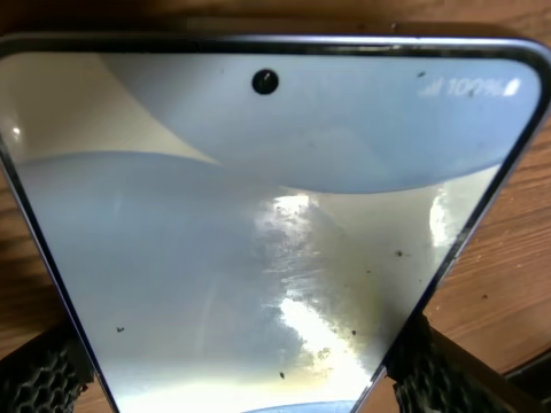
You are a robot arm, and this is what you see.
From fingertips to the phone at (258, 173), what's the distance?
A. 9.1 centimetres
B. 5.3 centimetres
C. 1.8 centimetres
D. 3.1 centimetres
B
